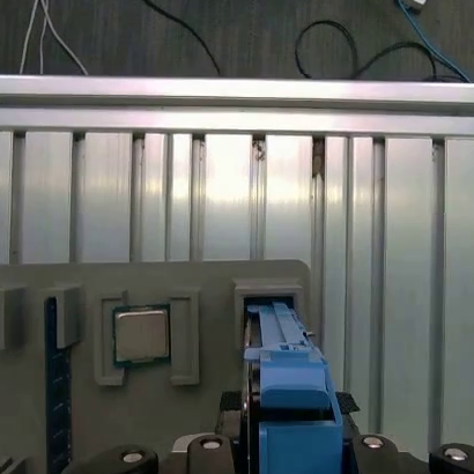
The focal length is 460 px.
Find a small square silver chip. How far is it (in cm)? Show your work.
Position in the image: (140, 337)
Edge pixels: (115, 335), (168, 335)
Span in the image = 168 − 115 = 53 px
True span ≈ 3.2 cm
Depth = focal length × true span / span in the image = 460 × 3.2 / 53 = 27.8 cm
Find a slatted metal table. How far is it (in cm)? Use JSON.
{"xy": [466, 302], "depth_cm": 30.3}
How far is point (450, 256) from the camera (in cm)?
30.3
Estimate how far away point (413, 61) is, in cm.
114.7
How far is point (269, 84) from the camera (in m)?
0.304
